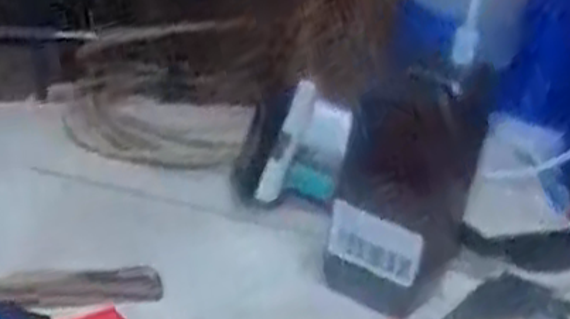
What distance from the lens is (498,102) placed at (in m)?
0.68

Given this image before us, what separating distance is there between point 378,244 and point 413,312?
0.166ft

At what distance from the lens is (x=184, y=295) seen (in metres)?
0.50

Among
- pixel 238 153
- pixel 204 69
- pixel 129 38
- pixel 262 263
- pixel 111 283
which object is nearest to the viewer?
pixel 111 283

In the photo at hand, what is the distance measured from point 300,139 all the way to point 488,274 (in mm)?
135

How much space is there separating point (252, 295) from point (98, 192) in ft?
0.42

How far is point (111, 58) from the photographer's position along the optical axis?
28.95 inches

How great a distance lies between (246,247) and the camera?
0.55 metres

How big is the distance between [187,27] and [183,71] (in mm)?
88

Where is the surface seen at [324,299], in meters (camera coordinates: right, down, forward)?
(0.021, 0.074, 0.505)

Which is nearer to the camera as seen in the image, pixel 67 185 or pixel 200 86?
pixel 67 185

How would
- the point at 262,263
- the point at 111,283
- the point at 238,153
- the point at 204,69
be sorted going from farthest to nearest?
the point at 204,69, the point at 238,153, the point at 262,263, the point at 111,283

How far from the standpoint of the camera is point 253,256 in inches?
21.34

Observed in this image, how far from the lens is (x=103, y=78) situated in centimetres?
78.2

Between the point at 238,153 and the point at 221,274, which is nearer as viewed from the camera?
the point at 221,274

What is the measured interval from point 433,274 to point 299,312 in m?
0.09

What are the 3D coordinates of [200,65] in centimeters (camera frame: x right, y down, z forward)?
(-7.0, -7.8, 80.0)

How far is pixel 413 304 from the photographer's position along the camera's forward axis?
0.53 m

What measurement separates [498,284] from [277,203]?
13.5 cm

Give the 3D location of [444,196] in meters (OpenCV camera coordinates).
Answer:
(0.086, 0.021, 0.533)

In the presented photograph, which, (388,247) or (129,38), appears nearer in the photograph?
(388,247)

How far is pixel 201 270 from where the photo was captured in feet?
1.72

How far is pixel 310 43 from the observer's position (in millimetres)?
856
